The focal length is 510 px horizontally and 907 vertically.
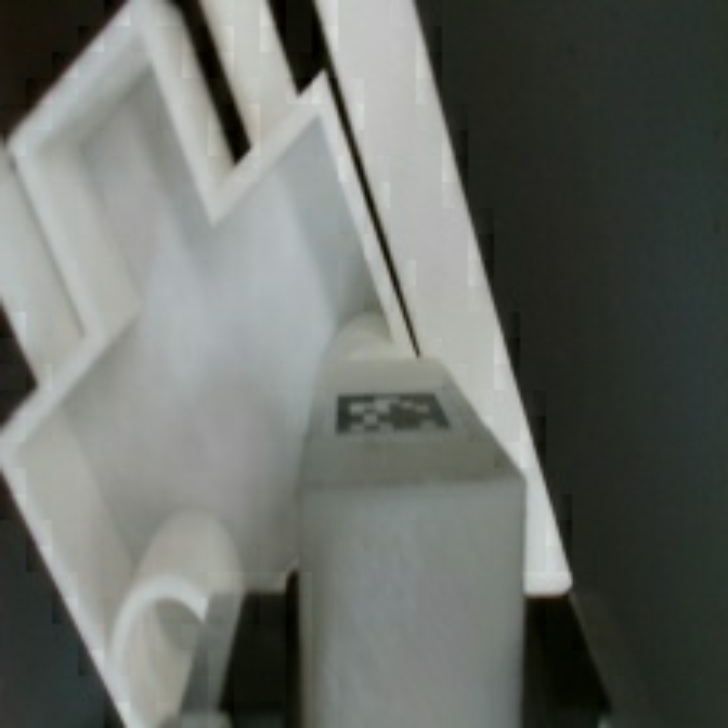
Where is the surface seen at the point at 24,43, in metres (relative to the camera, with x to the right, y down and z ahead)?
(-0.116, -0.059, 0.172)

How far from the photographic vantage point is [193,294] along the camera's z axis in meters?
0.19

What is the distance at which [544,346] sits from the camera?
0.20 m

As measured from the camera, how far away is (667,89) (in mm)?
186

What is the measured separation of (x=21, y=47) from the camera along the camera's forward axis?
17.2cm

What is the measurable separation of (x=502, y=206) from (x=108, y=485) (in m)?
0.16

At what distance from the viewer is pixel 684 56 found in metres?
0.18

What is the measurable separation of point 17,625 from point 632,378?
245 mm

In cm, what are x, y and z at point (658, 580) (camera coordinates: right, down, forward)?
(12.0, 5.2, 21.4)

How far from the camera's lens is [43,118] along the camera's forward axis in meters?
0.16

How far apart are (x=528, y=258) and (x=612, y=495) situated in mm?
67

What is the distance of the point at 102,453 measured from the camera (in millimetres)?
194

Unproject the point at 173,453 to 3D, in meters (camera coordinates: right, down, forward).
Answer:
(-0.075, 0.020, 0.197)

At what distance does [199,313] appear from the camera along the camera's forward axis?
19.0cm

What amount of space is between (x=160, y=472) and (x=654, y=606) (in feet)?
0.67

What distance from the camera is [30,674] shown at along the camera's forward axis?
0.20m

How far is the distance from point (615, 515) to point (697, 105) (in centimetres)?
9.2
